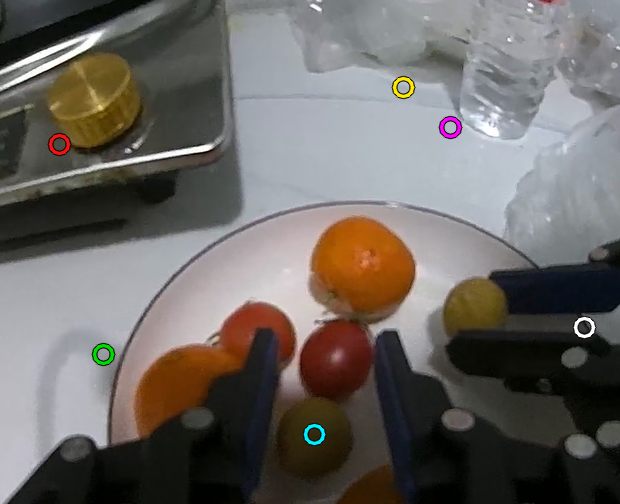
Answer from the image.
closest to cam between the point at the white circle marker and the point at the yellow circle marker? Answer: The point at the white circle marker
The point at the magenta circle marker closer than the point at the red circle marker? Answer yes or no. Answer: No
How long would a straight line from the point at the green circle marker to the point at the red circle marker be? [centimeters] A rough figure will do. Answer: About 10 cm
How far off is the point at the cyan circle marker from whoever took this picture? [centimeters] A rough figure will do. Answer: About 12 cm
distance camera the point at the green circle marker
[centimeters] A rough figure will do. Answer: About 17 cm
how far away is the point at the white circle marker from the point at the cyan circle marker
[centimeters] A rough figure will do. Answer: About 11 cm
